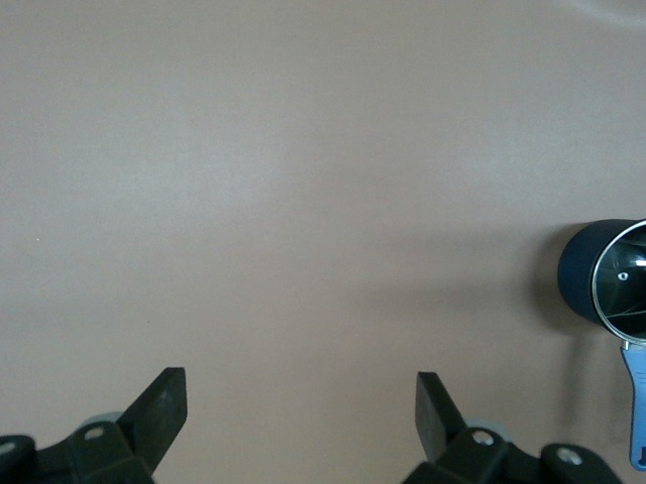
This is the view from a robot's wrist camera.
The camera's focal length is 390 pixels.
dist point (307,420) to point (143,444) (m): 0.546
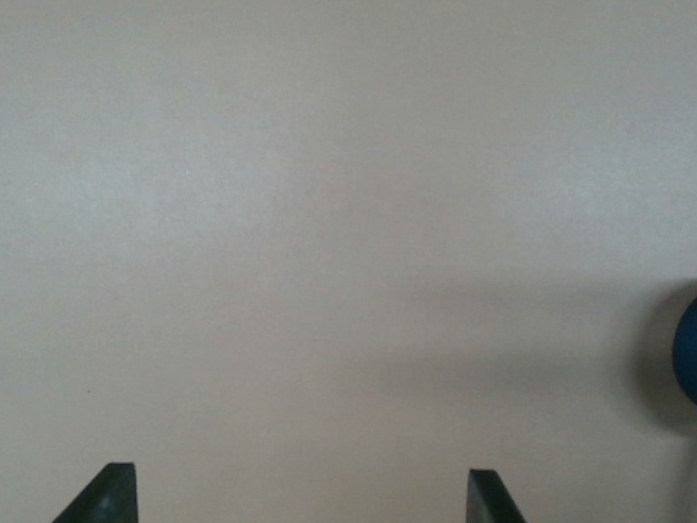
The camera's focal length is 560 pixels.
dist point (364,113) to point (2,400) (m): 0.493
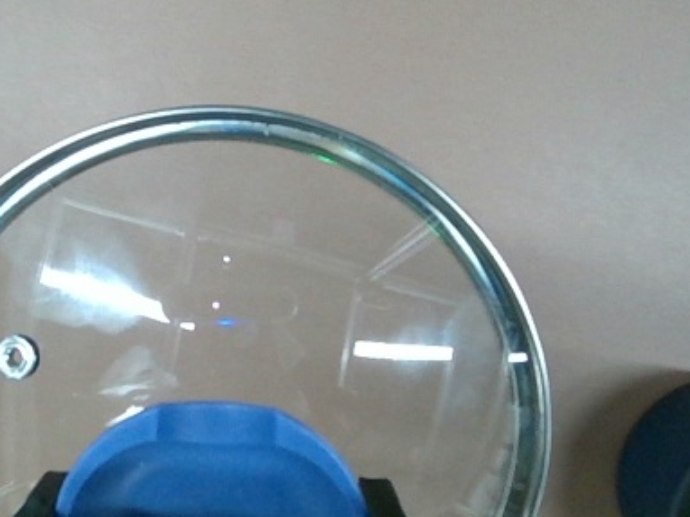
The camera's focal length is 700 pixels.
dist point (175,130) to point (602,209) (m): 0.429
